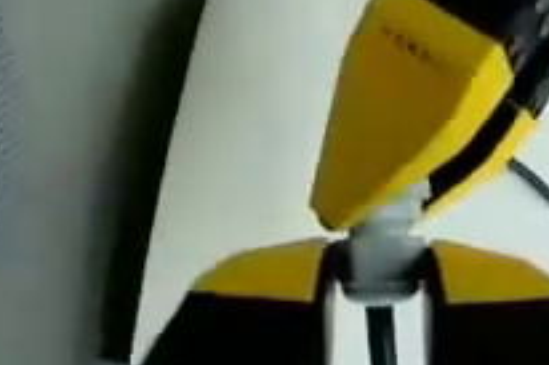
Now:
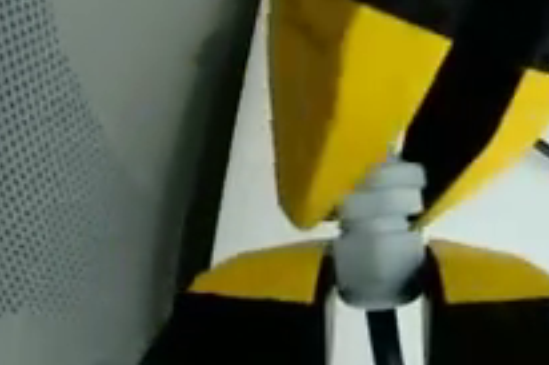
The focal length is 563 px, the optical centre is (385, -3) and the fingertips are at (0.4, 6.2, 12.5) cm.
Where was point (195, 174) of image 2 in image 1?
[135, 140]
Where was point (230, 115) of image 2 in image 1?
[172, 88]
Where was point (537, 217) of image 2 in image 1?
[488, 217]
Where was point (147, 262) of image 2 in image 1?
[89, 228]
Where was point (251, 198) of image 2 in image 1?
[193, 169]
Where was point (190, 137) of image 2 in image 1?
[131, 103]
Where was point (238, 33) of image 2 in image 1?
[181, 8]
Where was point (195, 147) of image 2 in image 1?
[135, 113]
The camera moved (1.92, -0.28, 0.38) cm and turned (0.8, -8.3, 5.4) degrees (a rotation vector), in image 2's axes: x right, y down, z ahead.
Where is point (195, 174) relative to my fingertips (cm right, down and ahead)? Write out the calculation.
Match in image 1: (135, 140)
Lens distortion: too large to triangulate
Estimated depth ≈ 25.3 cm
Right of the camera ≈ -9.2 cm
Down from the camera ≈ 8.6 cm
Offset = (right, down, depth) − fingertips = (-9.2, 8.6, 25.3) − (0.4, 6.2, 12.5) = (-9.6, 2.4, 12.8) cm
Is that point where the fingertips would close? no
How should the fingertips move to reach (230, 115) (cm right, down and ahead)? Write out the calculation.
Match in image 1: (172, 88)
Lens distortion: too large to triangulate
Estimated depth ≈ 27.7 cm
Right of the camera ≈ -7.9 cm
Down from the camera ≈ 6.1 cm
Offset = (right, down, depth) − fingertips = (-7.9, 6.1, 27.7) − (0.4, 6.2, 12.5) = (-8.3, -0.1, 15.2) cm
Is that point where the fingertips would close? no
